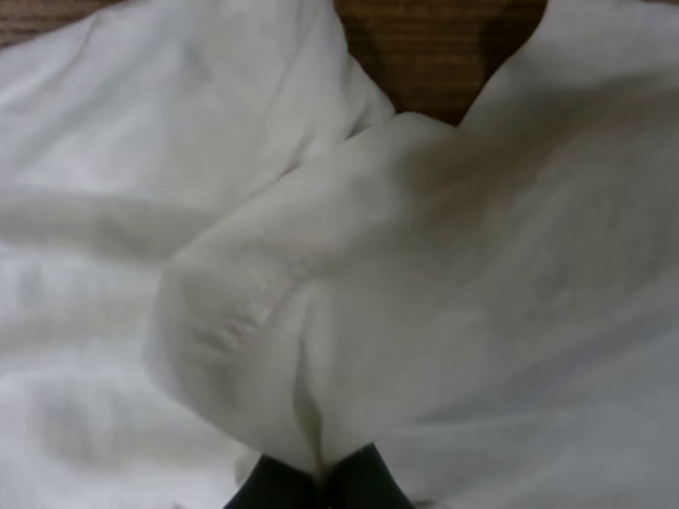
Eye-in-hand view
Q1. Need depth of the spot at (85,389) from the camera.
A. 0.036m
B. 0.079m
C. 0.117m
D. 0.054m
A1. C

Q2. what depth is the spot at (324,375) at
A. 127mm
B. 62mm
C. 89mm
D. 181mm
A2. A

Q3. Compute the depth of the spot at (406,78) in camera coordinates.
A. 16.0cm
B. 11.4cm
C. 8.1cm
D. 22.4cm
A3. B

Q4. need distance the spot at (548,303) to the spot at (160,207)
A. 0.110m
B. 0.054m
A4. A

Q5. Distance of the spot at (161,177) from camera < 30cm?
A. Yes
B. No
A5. A

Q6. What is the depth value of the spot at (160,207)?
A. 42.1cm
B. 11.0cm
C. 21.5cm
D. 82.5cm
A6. B

